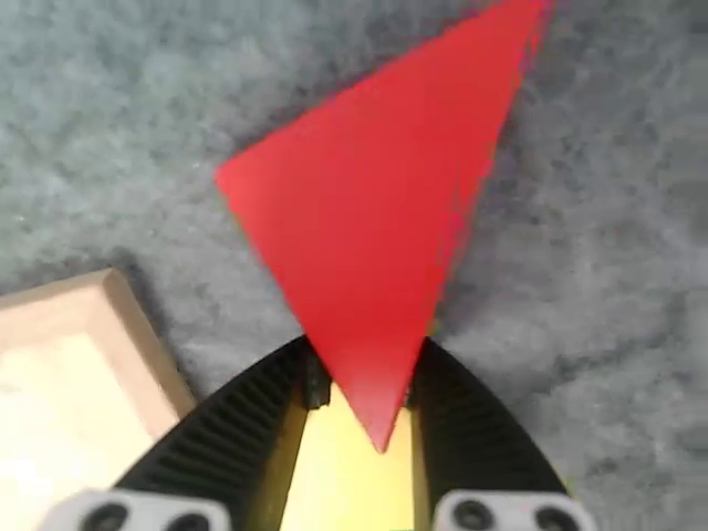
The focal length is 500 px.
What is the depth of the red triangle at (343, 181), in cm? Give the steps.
Actual span ≈ 4.5 cm
Edges: (251, 147), (457, 223)
Span in pixels = √((457 − 251)² + (223 − 147)²) = 220 px
Distance = focal length × actual span ÷ span in pixels = 500 × 4.5 ÷ 220 = 10.2 cm
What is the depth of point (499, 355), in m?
0.129
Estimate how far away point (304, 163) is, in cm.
10.3
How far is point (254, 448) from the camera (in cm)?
8.9
